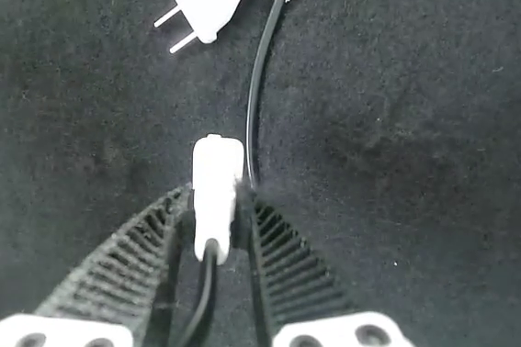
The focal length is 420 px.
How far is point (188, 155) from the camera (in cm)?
18.6
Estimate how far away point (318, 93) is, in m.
0.176
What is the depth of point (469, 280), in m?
0.176
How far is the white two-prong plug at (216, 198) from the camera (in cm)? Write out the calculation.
Real size: about 1.2 cm
Endpoints: (194, 197), (235, 200)
Size in the image = sqrt((235 - 194)^2 + (200 - 197)^2) = 41 px
Distance from the camera = focal length * real size / size in the image = 420 * 1.2 / 41 = 12.3 cm
